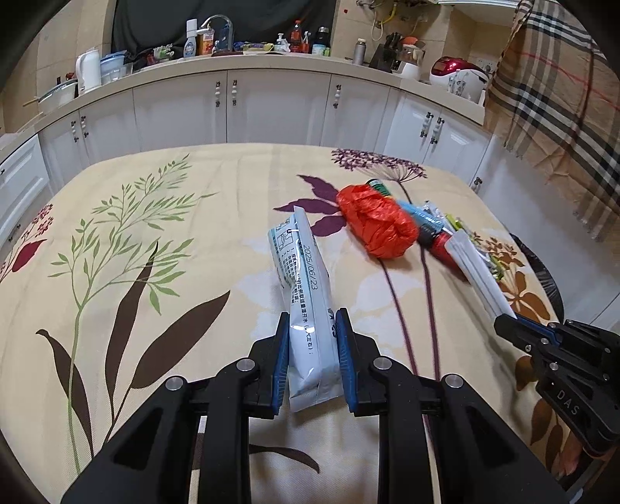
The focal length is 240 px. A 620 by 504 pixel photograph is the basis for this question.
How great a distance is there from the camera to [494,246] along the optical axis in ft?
0.802

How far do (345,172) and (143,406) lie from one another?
321mm

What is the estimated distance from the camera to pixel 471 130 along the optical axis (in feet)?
1.897

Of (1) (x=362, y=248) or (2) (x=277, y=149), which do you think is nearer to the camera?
(1) (x=362, y=248)

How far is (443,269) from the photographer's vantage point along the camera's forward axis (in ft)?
0.668

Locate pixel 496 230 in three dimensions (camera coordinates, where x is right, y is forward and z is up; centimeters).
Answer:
(27.1, 27.3, 4.3)

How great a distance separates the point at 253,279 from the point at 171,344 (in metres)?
0.075

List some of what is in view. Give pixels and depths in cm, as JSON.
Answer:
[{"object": "white pouch", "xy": [306, 306], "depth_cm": 10.7}]

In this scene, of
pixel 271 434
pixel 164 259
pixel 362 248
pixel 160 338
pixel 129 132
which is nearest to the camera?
pixel 271 434

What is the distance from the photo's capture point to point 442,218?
0.764 feet

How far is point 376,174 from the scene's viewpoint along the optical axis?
1.039ft

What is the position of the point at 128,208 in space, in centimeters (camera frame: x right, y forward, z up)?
(-21.2, 20.6, 5.9)

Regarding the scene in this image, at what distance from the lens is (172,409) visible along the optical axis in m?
0.052

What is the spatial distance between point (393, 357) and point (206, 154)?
13.95 inches

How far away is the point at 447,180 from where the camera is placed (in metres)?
0.359

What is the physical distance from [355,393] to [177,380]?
6.1cm

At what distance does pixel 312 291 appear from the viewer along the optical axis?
0.111 m

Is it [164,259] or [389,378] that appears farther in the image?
[164,259]
